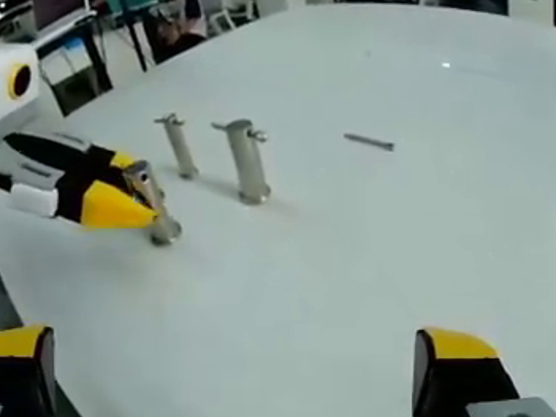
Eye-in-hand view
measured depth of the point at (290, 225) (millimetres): 241
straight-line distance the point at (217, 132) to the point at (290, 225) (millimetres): 181
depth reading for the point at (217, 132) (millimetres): 371
